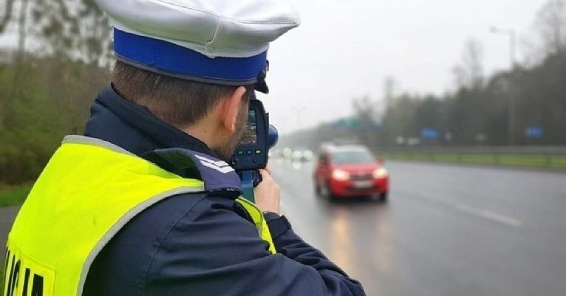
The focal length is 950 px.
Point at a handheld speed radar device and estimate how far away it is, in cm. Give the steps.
Pixel: (254, 148)
Edges: (246, 198), (260, 101)
Size in pixels = sqrt((260 - 246)**2 + (198 - 101)**2) = 98 px
True size ~ 15.5 cm
Distance from the camera = focal length * true size / size in pixels = 950 * 15.5 / 98 = 150.3 cm
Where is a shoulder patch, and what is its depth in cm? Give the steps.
Pixel: (196, 168)
Edges: (146, 152), (240, 184)
Size in pixels = sqrt((240 - 146)**2 + (184 - 152)**2) = 99 px
True size ~ 13.5 cm
Distance from the camera = focal length * true size / size in pixels = 950 * 13.5 / 99 = 129.5 cm
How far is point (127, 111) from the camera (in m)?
1.341
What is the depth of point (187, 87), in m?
1.328
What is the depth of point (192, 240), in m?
1.206
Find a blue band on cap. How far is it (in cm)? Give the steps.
Pixel: (186, 59)
Edges: (114, 46), (258, 74)
Size in pixels = sqrt((258 - 114)**2 + (74 - 46)**2) = 147 px
True size ~ 20.3 cm
Distance from the camera = focal length * true size / size in pixels = 950 * 20.3 / 147 = 131.2 cm
